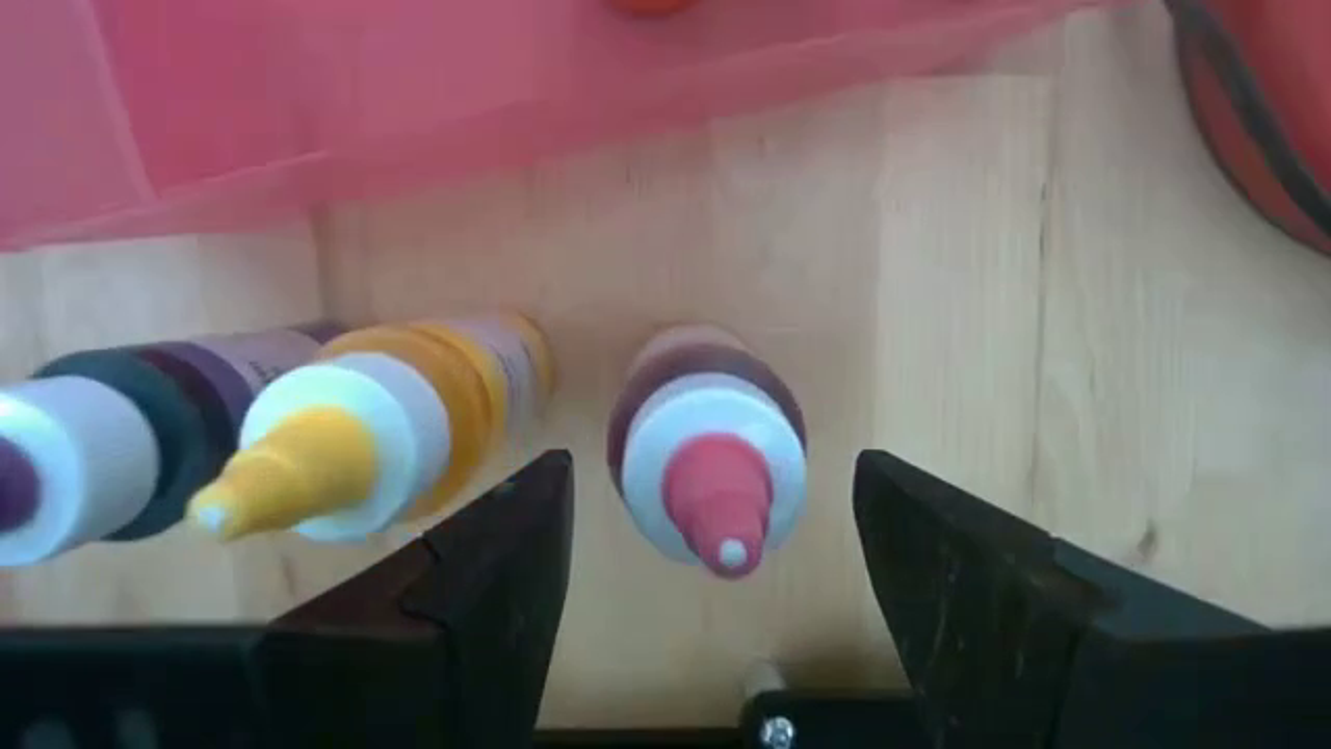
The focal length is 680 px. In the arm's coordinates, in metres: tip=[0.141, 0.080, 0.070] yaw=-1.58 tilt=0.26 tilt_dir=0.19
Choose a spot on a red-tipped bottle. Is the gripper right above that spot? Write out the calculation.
Red-tipped bottle: at (703, 469)
Where the gripper would land: (729, 488)
Offset right in the image ≈ -0.004 m
Offset up in the image ≈ 0.008 m
Image right, in the arm's axes = (cos(yaw), sin(yaw)) = (cos(-1.58), sin(-1.58)) = (-0.009, -1.000)
Image up, in the arm's axes = (-sin(yaw), cos(yaw)) = (1.000, -0.009)
Move = offset right · image right + offset up · image up = -0.004 · (-0.009, -1.000) + 0.008 · (1.000, -0.009) = (0.008, 0.004) m
New position = tip + move = (0.141, 0.080) + (0.008, 0.004) = (0.149, 0.084) m
Distance to move = √(0.008² + 0.004²) = 0.009 m
Lined up (within 0.02 m)? 0.009 < 0.02, so yes
